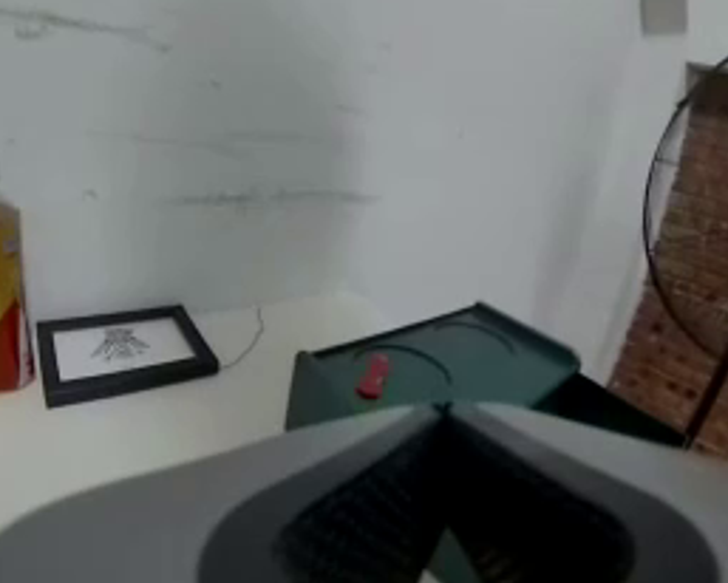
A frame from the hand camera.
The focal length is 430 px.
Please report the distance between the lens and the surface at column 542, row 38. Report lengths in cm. 69.0 cm.
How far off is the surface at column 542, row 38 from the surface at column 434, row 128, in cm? 35.4 cm.
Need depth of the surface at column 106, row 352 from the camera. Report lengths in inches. 14.7 in.
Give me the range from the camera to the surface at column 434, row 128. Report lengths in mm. 607 mm.
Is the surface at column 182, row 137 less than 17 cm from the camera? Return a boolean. False
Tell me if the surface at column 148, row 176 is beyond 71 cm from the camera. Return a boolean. False
